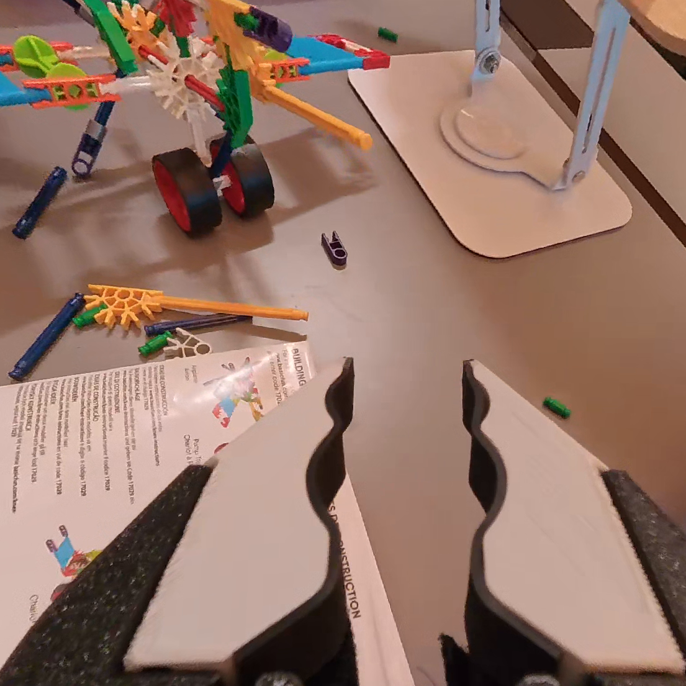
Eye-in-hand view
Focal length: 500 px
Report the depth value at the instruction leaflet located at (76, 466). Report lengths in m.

0.226

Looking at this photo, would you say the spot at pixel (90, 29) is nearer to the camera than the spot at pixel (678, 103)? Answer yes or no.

Yes.

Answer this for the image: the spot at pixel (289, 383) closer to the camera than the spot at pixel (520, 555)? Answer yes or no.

No.

